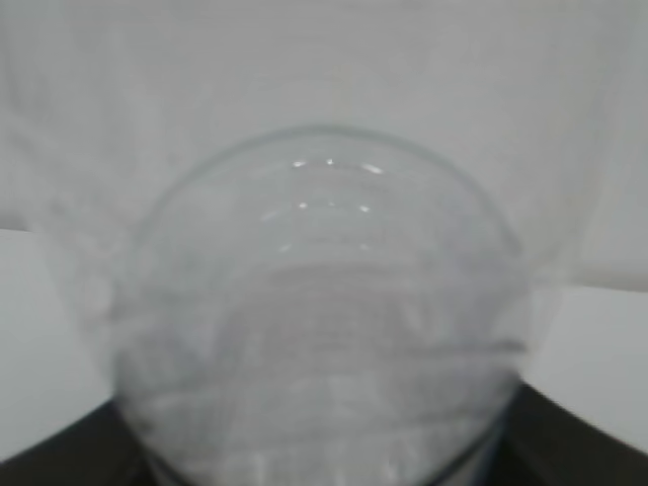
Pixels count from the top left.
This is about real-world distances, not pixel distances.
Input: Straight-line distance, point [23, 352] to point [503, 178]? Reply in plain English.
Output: They're about 0.295 metres apart.
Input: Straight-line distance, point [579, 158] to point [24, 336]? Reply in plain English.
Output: They're about 0.335 metres apart.
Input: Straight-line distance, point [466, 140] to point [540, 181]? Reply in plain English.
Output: They're about 0.050 metres apart.
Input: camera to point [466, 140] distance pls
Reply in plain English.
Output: 0.285 metres, roughly.
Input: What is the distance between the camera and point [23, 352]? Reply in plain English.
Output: Roughly 0.287 metres from the viewpoint.
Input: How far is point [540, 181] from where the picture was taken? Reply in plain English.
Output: Estimated at 0.290 metres.
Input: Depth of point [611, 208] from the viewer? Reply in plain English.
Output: I'd say 0.289 metres.
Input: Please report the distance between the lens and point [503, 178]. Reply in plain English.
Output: The camera is 0.293 metres from point [503, 178].
